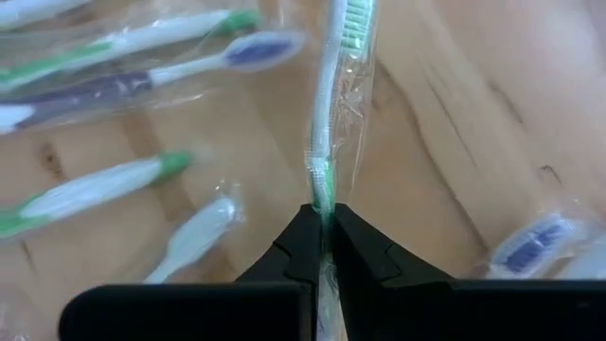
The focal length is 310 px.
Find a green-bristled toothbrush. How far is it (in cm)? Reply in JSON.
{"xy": [106, 185], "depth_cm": 12.6}
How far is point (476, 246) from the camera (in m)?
0.126
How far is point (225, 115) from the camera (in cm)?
13.1
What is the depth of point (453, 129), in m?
0.128
